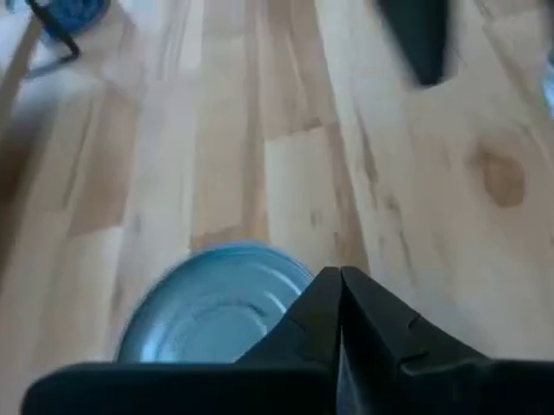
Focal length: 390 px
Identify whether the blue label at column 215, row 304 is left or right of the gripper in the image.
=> left
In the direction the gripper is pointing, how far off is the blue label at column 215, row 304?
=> around 0.021 m
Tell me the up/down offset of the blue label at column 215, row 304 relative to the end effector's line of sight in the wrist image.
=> 0.019 m down
